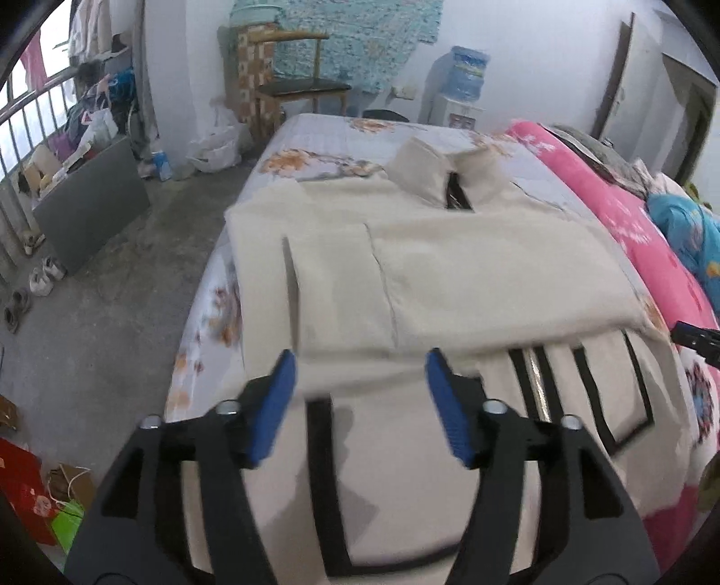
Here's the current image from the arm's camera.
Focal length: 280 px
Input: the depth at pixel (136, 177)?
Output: Its depth is about 86.8cm.
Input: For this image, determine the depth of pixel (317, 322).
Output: Roughly 17.8cm from the viewpoint.
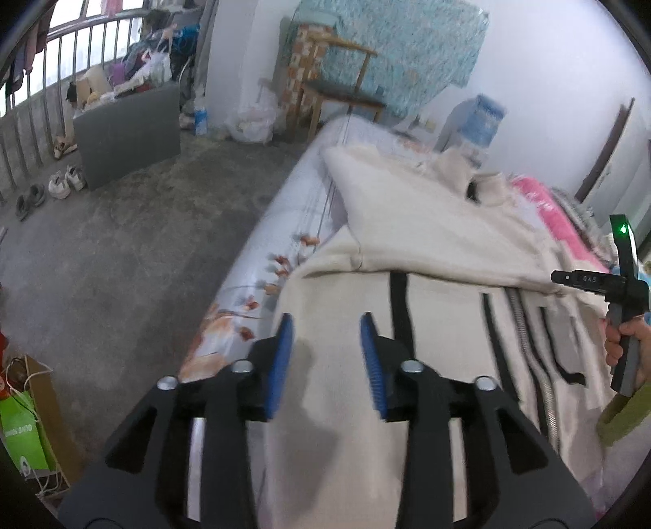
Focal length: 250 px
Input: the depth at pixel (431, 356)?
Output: Its depth is about 15.5cm.
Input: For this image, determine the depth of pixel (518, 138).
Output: Roughly 138.7cm from the viewpoint.
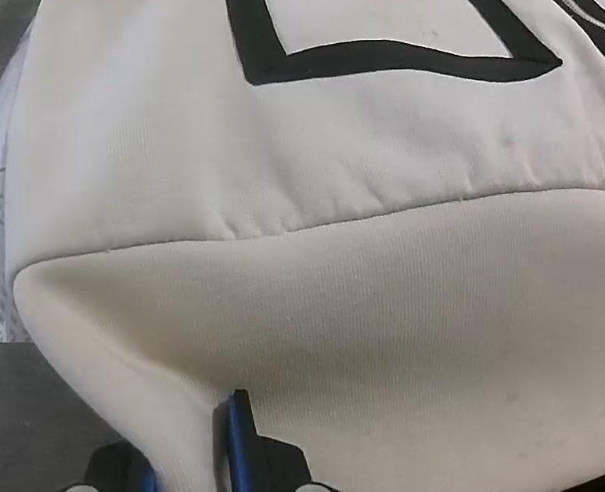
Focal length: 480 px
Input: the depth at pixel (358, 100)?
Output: Its depth is about 13.8cm.
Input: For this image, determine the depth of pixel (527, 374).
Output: Roughly 12.1cm from the viewpoint.
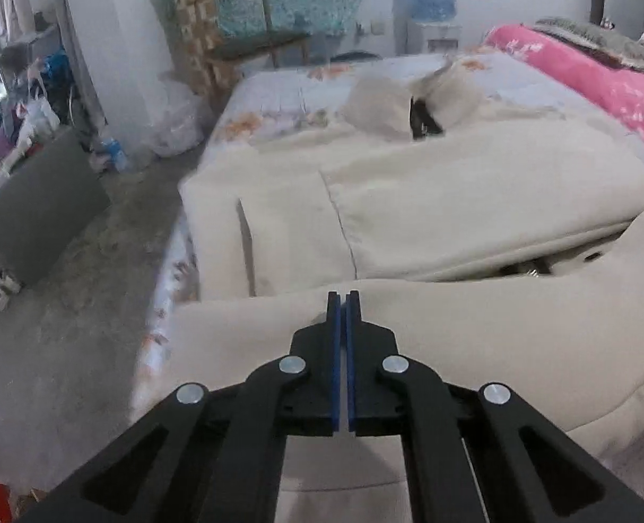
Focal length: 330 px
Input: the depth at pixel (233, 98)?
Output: Its depth is about 49.9cm.
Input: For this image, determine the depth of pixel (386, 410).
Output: Roughly 6.9cm from the viewpoint.
